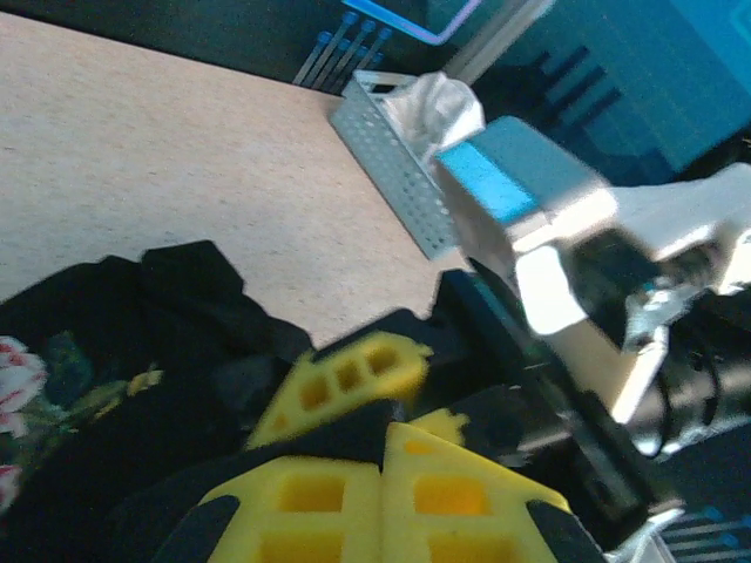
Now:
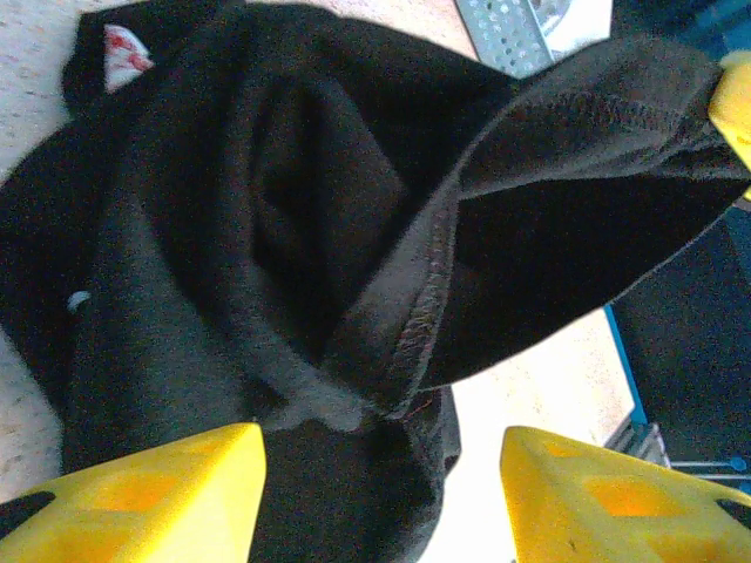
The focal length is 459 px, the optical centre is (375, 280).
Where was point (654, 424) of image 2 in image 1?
hidden
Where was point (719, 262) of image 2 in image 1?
hidden
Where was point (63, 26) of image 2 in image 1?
out of view
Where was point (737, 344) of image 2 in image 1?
hidden
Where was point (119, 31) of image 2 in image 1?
[1, 339]
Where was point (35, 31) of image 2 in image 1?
out of view
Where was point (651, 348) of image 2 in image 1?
hidden
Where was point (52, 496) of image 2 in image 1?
on the gripper
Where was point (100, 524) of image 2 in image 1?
on the gripper
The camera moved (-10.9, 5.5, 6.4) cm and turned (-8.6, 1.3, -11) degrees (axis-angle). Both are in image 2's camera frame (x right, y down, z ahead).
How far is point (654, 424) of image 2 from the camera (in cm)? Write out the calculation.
In image 1: hidden, so can't triangulate
Depth by eye ≈ 69.3 cm
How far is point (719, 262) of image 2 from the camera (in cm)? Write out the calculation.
In image 1: hidden, so can't triangulate
Depth by eye ≈ 62.5 cm
